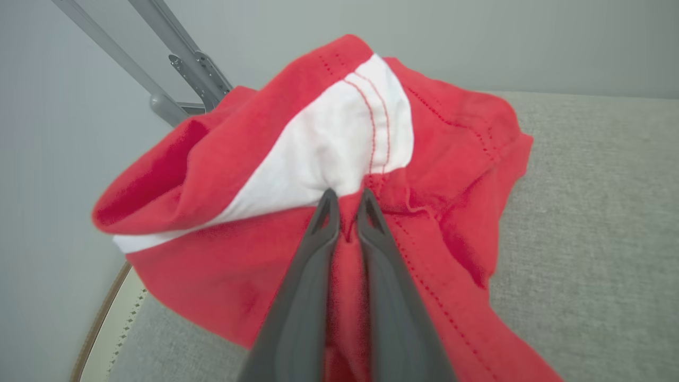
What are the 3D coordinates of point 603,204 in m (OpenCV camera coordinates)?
(0.132, 0.011, 0.124)

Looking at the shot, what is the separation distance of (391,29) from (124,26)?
0.458m

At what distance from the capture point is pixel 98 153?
398mm

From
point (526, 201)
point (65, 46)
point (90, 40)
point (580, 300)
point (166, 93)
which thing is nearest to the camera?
point (580, 300)

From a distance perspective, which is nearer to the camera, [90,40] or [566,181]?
[566,181]

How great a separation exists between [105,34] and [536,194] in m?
0.610

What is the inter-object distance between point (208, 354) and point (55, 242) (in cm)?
39.7

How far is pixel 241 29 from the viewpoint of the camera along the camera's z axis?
0.471 m

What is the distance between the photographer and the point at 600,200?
0.410ft

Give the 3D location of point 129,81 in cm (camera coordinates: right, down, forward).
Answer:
(-36.9, -17.7, 44.2)

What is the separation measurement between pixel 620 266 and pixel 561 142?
2.92 inches

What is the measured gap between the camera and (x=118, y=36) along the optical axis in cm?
42.2

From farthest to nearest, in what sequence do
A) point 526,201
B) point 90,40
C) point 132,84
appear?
point 132,84
point 90,40
point 526,201

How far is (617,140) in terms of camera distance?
143 mm

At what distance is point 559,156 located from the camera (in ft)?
0.473

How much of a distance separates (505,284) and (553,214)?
4.6 cm

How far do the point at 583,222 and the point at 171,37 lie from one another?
2.206 feet

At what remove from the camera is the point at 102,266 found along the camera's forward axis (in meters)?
0.405

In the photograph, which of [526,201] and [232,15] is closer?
[526,201]

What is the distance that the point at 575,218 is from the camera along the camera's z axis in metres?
0.123

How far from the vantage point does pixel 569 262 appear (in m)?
0.114

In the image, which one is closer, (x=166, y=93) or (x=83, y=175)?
(x=83, y=175)

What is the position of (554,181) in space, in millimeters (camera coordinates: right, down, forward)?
(116, -1, 136)
